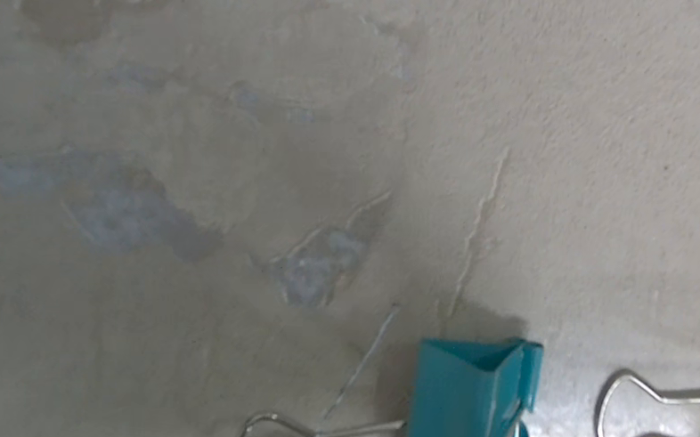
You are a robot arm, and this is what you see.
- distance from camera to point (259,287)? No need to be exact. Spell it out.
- Thirteen centimetres.
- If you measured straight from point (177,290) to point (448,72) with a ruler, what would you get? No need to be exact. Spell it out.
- Seven centimetres.
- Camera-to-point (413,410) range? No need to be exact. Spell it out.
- Twelve centimetres.
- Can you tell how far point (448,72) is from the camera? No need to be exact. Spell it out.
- Twelve centimetres.
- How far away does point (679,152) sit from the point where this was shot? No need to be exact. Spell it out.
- Twelve centimetres.
